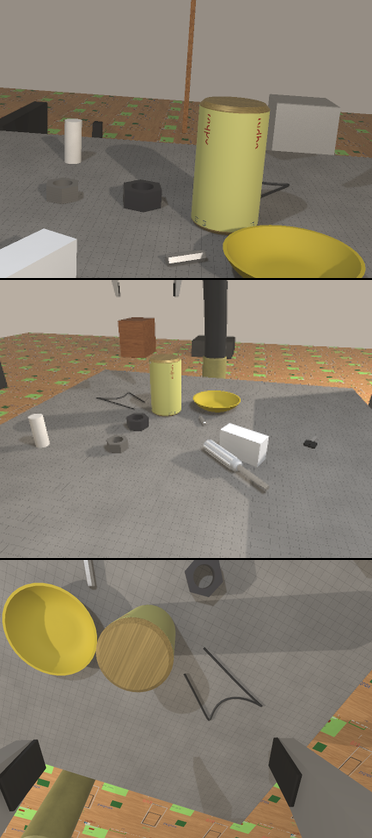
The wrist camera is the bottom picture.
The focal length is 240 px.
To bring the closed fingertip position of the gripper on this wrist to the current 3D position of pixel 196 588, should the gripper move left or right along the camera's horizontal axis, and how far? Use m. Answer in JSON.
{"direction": "right", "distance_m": 0.024}

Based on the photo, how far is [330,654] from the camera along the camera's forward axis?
0.333 m

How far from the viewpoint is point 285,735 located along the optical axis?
39.1 cm

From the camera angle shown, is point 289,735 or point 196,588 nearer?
point 196,588

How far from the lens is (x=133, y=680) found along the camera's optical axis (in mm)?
212

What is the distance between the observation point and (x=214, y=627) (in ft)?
1.027

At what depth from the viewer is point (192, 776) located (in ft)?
1.393

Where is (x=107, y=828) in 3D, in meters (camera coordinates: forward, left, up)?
(1.411, 0.460, -0.758)

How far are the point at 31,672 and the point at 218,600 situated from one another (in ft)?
0.886

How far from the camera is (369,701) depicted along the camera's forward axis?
3.542 feet

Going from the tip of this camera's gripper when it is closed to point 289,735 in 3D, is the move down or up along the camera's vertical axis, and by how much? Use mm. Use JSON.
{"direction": "down", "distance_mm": 36}

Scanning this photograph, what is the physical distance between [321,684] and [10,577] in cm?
42.5

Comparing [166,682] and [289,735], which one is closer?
[166,682]

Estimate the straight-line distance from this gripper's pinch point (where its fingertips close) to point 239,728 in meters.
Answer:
0.293

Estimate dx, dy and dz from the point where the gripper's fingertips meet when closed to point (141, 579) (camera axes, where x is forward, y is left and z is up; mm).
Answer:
(179, 40, 166)

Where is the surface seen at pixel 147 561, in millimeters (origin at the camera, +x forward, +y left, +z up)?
(278, 45, 159)

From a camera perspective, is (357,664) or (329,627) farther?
(357,664)

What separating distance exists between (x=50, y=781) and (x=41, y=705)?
109.1cm

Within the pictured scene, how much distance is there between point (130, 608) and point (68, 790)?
464 mm

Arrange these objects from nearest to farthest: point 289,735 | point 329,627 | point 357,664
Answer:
point 329,627 < point 357,664 < point 289,735

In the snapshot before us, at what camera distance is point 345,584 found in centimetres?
29.4

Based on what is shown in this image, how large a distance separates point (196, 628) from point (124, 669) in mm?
141

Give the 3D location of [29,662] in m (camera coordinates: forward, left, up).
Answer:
(0.304, 0.197, 0.046)

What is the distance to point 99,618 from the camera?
1.000ft

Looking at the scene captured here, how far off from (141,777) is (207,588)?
31.8 centimetres

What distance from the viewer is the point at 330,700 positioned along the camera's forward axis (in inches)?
14.34

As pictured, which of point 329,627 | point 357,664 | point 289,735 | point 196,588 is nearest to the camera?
point 196,588
